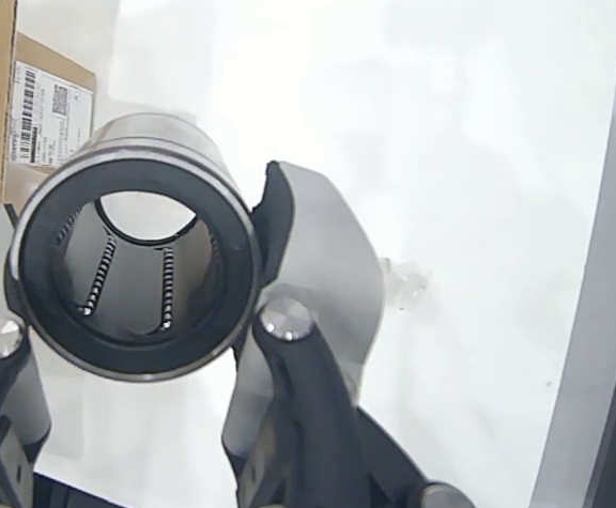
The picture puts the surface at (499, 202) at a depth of 17.2 in.
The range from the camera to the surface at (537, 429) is 17.7 in.
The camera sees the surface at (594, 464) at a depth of 42.5 in.
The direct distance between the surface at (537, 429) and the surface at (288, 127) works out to 11.9 in.
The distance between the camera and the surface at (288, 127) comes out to 17.4 in.
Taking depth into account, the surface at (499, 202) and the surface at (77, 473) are 17.5 in apart.
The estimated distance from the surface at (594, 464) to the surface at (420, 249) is 33.4 in.
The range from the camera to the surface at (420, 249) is 17.4 in.
